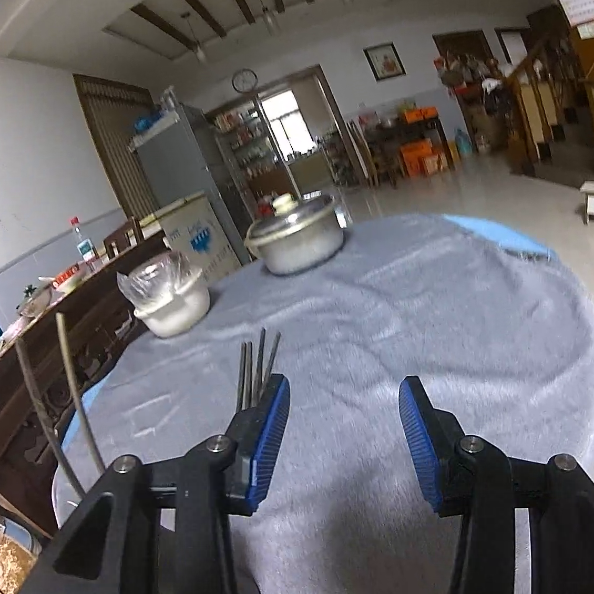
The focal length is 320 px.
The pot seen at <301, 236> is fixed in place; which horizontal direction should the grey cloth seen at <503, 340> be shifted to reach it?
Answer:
left
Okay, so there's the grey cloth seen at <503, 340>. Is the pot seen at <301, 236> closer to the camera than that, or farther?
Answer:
farther
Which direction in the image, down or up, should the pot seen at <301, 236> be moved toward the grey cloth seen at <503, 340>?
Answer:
down
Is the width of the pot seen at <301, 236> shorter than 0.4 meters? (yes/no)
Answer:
Yes.
